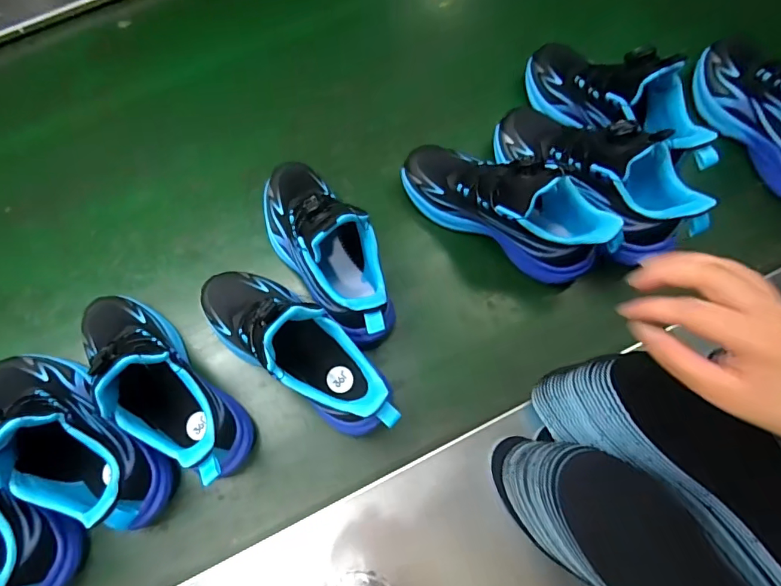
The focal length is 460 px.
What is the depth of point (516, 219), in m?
0.470
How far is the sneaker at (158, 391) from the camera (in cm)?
45.2
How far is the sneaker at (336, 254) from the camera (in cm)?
49.2
